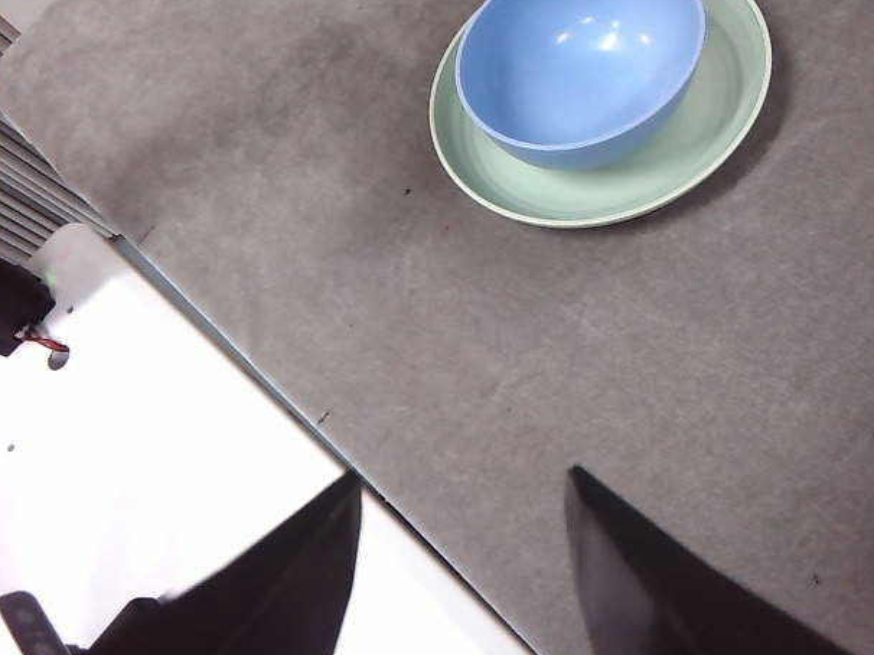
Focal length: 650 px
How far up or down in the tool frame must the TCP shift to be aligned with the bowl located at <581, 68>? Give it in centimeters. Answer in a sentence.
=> The up/down move of the end effector in its own frame that lines it up with the bowl located at <581, 68> is 7.9 centimeters up.
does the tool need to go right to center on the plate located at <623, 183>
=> Yes
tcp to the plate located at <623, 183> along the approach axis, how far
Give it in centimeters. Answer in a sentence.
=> Along the tool axis, the plate located at <623, 183> sits beyond the tool tip by 28.4 centimeters.
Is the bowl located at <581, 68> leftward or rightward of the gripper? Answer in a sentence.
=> Measured against the claw, the bowl located at <581, 68> lies right.
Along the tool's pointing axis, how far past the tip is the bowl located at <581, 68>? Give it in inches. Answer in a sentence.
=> The forward offset of the bowl located at <581, 68> from the gripper's fingertips along the gripper's pointing direction is 13.4 inches.
